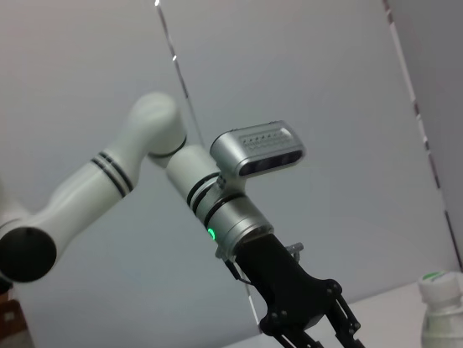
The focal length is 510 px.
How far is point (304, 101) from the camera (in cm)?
94.8
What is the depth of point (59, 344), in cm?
92.9
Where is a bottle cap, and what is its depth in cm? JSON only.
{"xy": [439, 287], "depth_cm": 43.1}
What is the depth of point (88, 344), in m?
0.933
